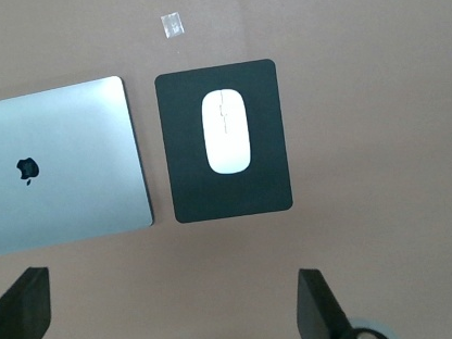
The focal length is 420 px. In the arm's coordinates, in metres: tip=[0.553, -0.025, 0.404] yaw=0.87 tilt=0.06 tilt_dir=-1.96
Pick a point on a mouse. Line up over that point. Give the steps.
Mouse: pixel (225, 125)
Where the gripper would land: (211, 133)
Offset right in the picture ≈ 0.019 m
Offset up in the picture ≈ 0.010 m
Picture right, in the arm's axes = (cos(yaw), sin(yaw)) = (cos(0.87), sin(0.87)) = (0.645, 0.764)
Picture up, in the arm's axes = (-sin(yaw), cos(yaw)) = (-0.764, 0.645)
Move = offset right * picture right + offset up * picture up = 0.019 * (0.645, 0.764) + 0.010 * (-0.764, 0.645) = (0.005, 0.021) m
Target = tip + move = (0.553, -0.025) + (0.005, 0.021) = (0.558, -0.004) m
Length of the move = sqrt(0.005^2 + 0.021^2) = 0.022 m
Already lined up (within 0.02 m)? 0.022 >= 0.02, so no
